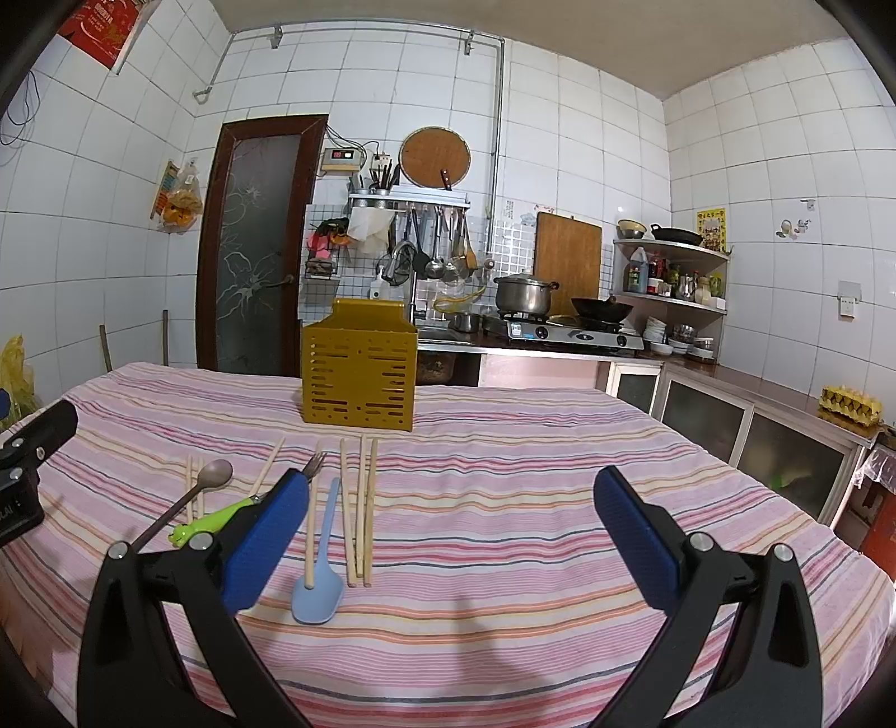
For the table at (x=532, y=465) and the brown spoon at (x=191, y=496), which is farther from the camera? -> Farther: the table
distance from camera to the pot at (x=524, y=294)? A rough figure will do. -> Looks like 140 cm.
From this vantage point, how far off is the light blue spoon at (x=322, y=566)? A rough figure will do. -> That's 20 cm.
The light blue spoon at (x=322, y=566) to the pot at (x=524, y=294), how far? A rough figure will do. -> Somewhere around 134 cm.
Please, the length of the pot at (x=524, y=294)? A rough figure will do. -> About 24 cm.
